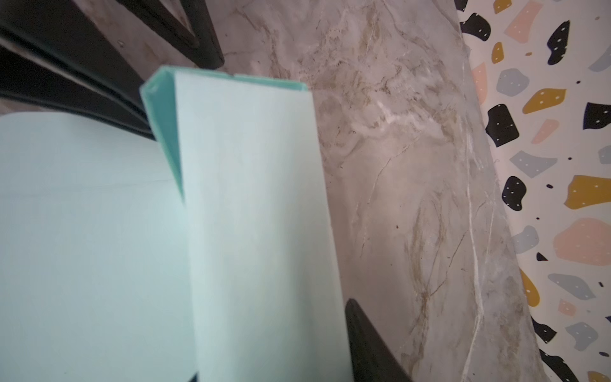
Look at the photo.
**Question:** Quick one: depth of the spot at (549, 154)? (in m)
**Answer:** 0.293 meters.

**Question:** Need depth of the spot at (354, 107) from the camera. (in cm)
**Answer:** Somewhere near 21.1 centimeters.

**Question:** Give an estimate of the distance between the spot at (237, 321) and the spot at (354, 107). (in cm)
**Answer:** Looks like 20.2 centimeters.

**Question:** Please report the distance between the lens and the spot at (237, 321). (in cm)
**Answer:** Roughly 5.0 centimeters.

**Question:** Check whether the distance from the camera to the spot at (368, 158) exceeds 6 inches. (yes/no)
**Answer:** Yes

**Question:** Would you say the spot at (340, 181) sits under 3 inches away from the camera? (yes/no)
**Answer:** No

